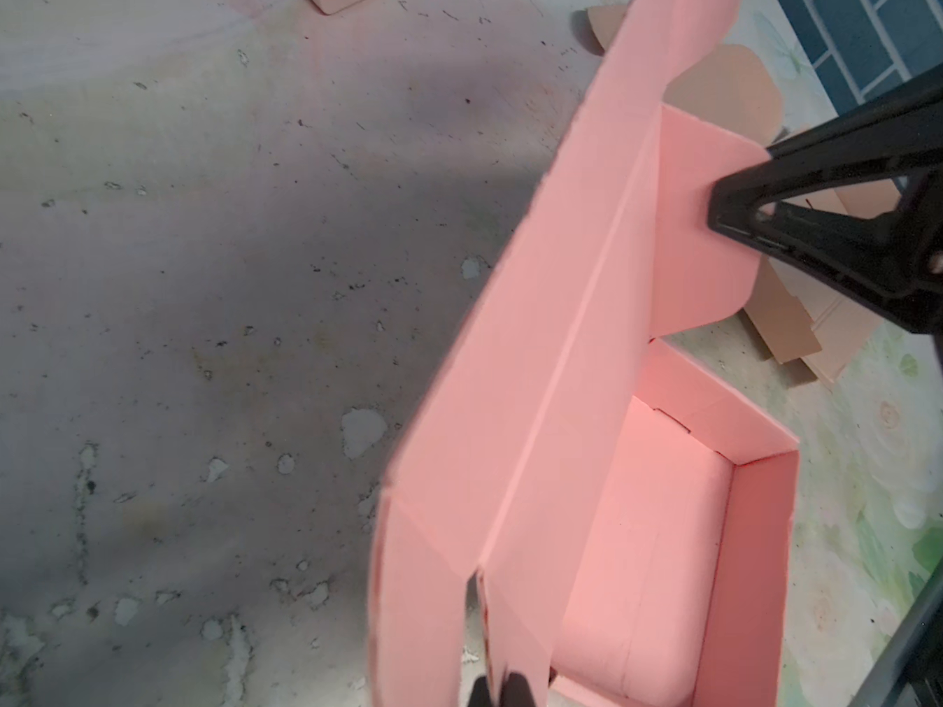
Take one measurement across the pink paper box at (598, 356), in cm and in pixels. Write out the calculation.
Physical size ≈ 19.4 cm
Edge pixels: (568, 696), (630, 6)
Size in pixels = √((630 - 568)² + (696 - 6)²) = 693 px
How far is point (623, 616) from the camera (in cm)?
22.6
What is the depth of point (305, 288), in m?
0.205
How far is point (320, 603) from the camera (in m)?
0.176
